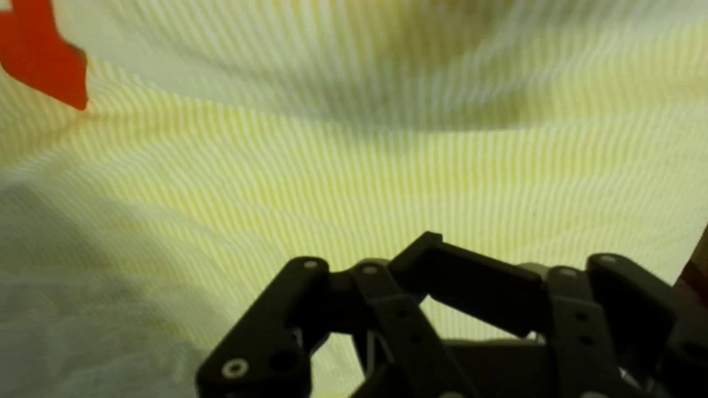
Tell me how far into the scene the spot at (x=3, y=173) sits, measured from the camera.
0.348 meters
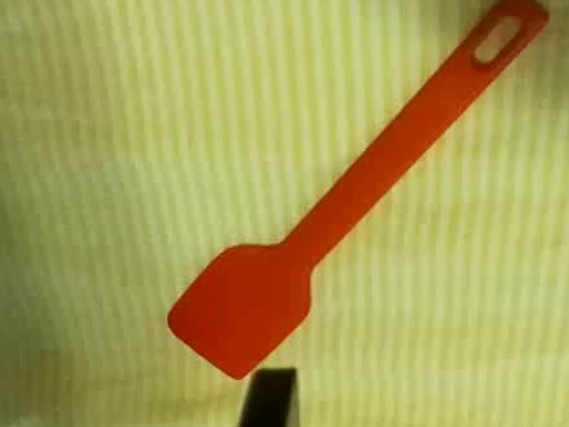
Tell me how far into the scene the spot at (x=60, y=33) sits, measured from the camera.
0.443 meters
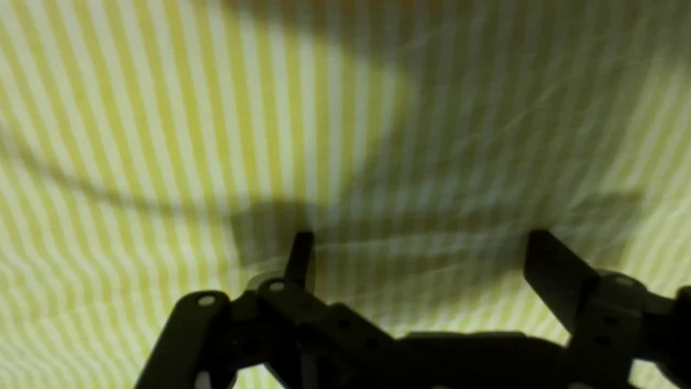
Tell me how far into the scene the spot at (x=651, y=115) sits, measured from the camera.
0.130 meters
